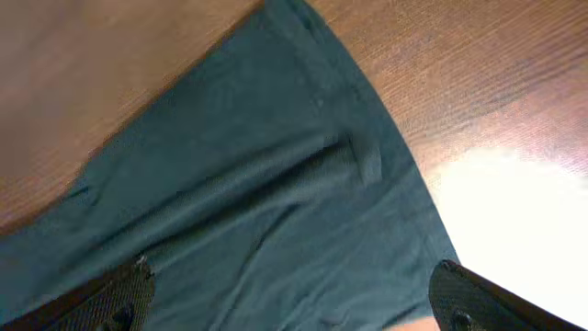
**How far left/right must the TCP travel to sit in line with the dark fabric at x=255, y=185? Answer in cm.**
Left 3.9 centimeters.

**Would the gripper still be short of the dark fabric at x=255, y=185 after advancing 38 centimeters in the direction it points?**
No.

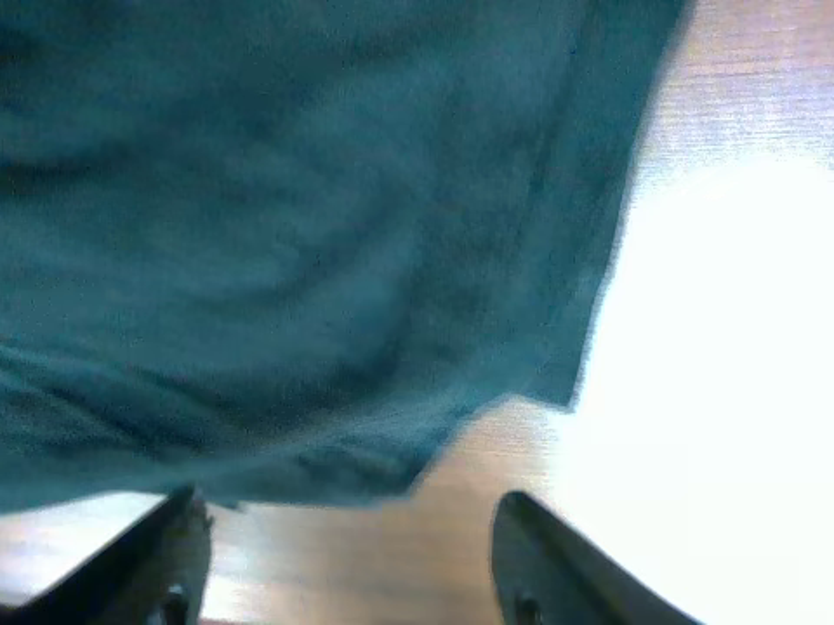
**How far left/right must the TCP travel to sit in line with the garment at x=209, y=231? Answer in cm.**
Left 5.1 centimeters.

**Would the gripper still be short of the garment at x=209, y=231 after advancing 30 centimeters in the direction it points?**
No.

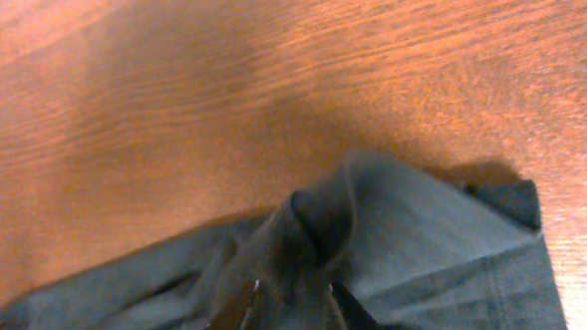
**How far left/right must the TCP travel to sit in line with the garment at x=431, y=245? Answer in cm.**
Right 6.5 centimeters.

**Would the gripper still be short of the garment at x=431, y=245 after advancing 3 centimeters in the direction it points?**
Yes.

